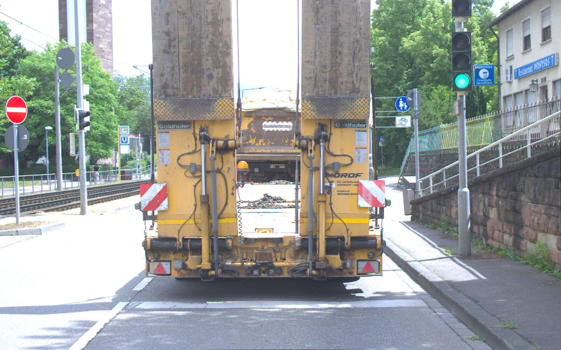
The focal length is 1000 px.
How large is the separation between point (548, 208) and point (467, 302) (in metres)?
2.51

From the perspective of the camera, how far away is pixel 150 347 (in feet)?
26.9

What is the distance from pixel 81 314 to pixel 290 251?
2.21 metres

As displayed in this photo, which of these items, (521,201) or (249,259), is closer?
(249,259)

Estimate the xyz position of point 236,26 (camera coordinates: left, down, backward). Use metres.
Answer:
(0.42, -1.43, -9.97)

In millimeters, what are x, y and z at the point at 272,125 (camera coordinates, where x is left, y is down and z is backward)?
(125, -972, -21289)

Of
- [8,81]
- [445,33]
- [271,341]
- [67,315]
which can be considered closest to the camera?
[271,341]

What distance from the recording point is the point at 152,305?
412 inches

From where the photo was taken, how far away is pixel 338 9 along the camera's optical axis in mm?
10055

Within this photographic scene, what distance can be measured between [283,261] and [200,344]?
245 cm

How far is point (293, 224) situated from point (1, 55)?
43.2m

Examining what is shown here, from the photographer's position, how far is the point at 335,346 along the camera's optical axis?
8264 mm

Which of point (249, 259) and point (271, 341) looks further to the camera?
point (249, 259)

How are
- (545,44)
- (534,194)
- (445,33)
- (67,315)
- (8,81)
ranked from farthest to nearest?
(445,33) → (8,81) → (545,44) → (534,194) → (67,315)

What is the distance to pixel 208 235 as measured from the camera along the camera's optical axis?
10105mm

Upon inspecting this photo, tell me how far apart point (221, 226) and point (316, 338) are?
201cm

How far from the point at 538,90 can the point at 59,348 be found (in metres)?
38.3

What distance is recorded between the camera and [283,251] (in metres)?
10.4

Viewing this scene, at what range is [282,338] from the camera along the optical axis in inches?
336

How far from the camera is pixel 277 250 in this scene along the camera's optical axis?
1040cm

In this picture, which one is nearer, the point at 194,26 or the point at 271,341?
the point at 271,341

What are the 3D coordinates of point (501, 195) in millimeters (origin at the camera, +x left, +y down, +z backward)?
(-3171, 337, -14238)

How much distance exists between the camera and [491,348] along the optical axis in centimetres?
798
